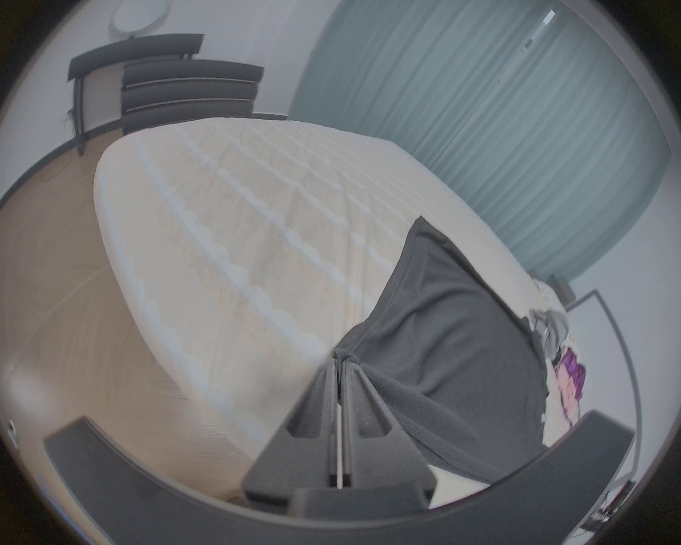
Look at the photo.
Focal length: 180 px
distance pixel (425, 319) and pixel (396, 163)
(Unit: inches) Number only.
26.8
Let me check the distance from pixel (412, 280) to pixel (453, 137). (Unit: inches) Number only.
61.2
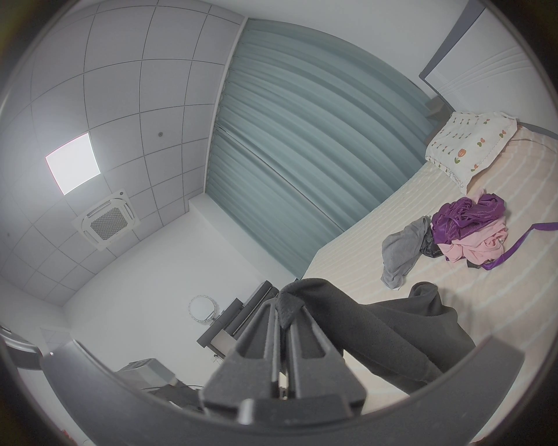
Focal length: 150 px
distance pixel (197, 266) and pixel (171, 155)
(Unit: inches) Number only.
82.2
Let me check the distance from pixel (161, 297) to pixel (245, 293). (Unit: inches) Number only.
64.9
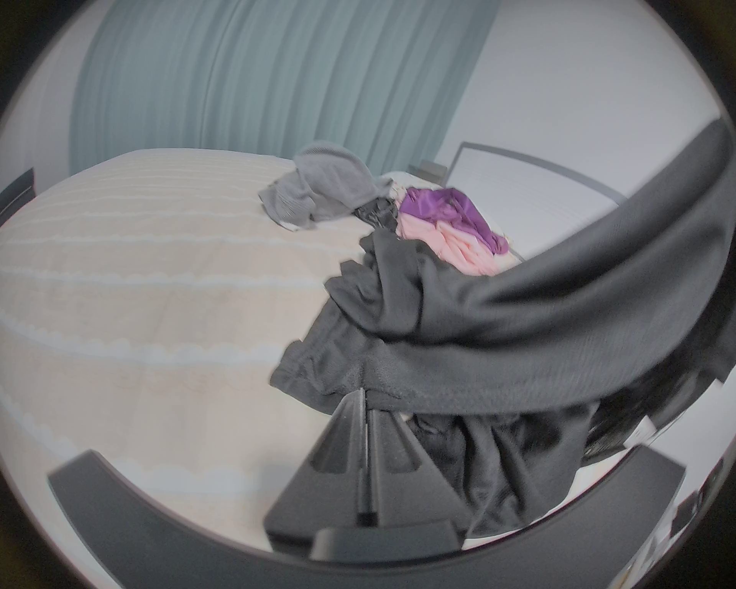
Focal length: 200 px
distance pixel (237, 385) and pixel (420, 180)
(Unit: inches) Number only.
46.6
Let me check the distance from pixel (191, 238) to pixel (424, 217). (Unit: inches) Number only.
14.6
